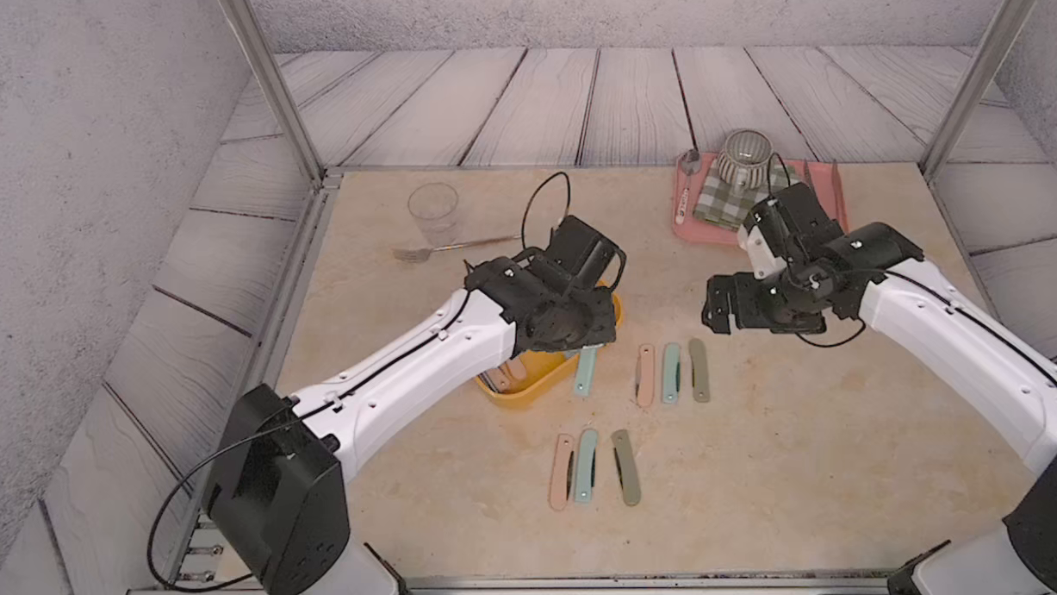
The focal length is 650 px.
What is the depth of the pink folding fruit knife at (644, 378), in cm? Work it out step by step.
Actual size ≈ 9.8 cm
Endpoints: (644, 344), (644, 411)
Size in pixels = 411 - 344 = 67 px
Distance from the camera = focal length × actual size / size in pixels = 650 × 9.8 / 67 = 95.1 cm
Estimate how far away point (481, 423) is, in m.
0.913
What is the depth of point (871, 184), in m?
1.212
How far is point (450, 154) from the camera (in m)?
1.254
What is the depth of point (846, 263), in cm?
57.1
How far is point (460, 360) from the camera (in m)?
0.519
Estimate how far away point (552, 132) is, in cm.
121.2
